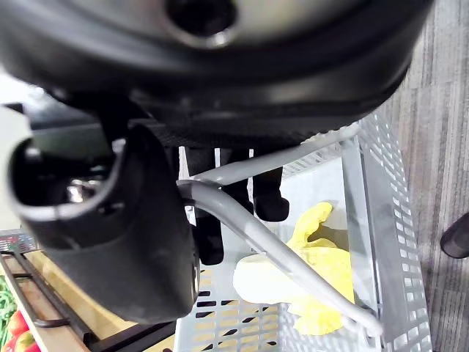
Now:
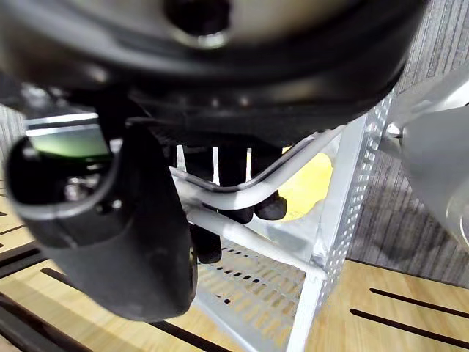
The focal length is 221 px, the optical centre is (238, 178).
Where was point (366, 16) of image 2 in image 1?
on the gripper
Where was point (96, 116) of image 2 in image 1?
moved
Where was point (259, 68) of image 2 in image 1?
on the gripper
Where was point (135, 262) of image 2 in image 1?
on the gripper
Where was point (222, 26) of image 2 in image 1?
on the gripper
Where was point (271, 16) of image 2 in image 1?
moved
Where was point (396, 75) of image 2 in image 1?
on the gripper
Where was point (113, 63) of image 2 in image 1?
on the gripper
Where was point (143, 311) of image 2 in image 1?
on the gripper
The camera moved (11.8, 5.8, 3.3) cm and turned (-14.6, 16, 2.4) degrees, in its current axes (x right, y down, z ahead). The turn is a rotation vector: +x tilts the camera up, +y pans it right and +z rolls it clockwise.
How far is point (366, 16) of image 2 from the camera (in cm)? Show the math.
Match in image 1: it moves with the camera, so can't triangulate
Estimated depth ≈ 4.0 cm
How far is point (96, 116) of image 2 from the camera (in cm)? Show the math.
Match in image 1: it moved, so can't triangulate
Estimated depth ≈ 4.4 cm
